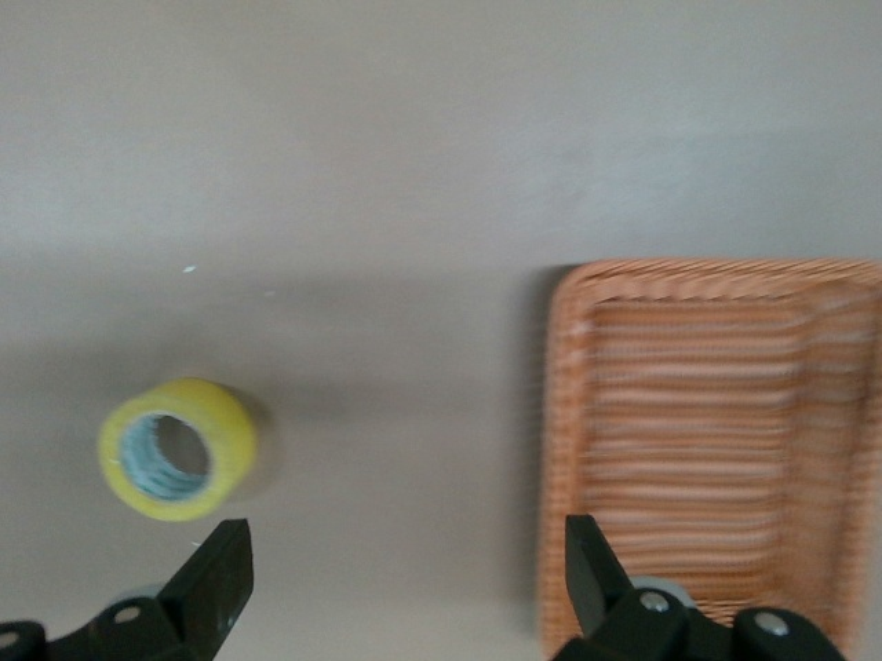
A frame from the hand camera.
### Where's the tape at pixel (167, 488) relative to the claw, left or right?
left

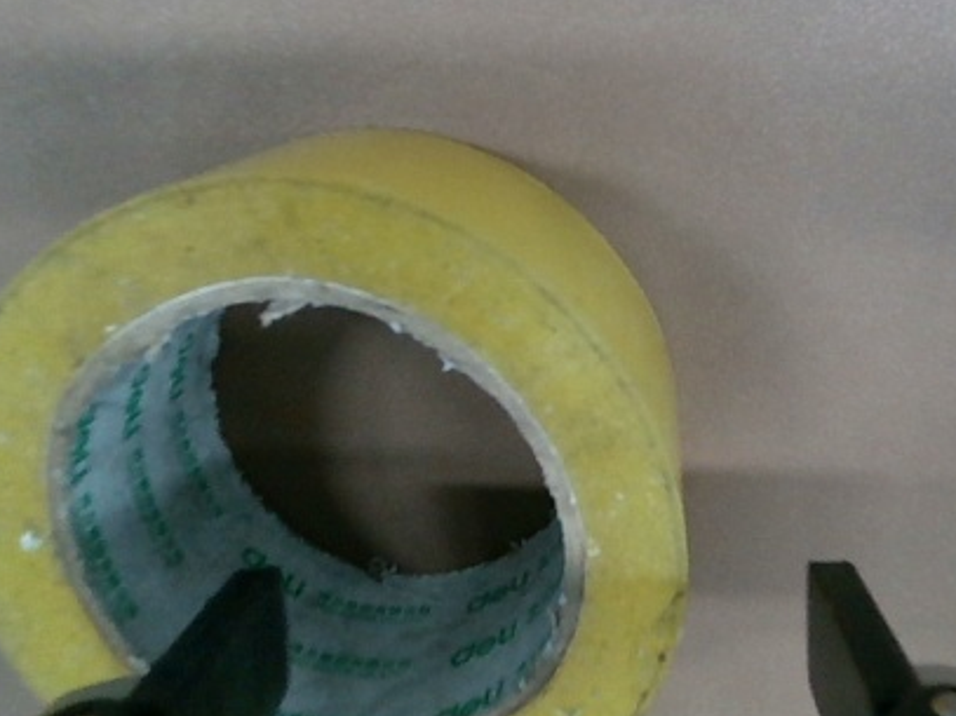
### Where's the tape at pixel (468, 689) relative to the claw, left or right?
left

